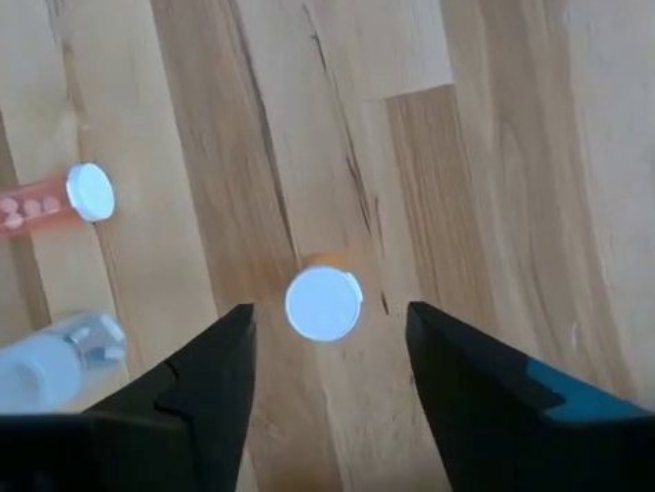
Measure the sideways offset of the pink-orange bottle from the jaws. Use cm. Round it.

11 cm to the left

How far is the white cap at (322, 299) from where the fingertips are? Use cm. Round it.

about 5 cm

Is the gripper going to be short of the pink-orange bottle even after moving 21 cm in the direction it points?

no

